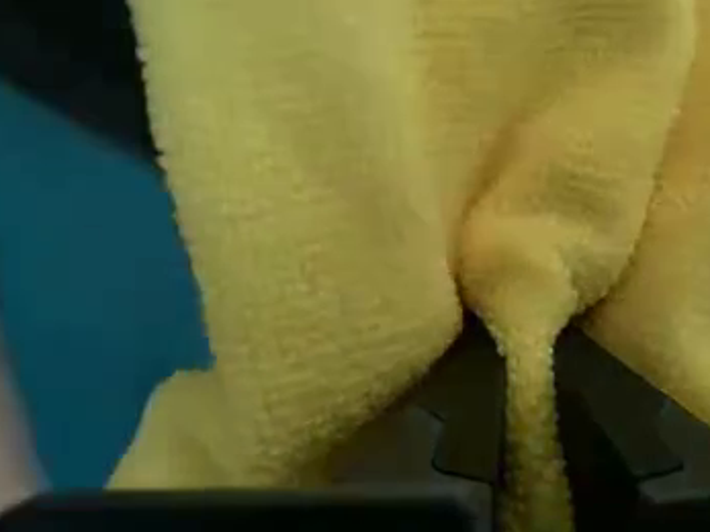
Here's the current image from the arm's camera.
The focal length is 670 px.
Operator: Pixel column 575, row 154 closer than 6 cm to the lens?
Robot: no
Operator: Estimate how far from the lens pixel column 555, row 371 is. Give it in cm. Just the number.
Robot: 8.2
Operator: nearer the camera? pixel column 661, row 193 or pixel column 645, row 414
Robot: pixel column 645, row 414
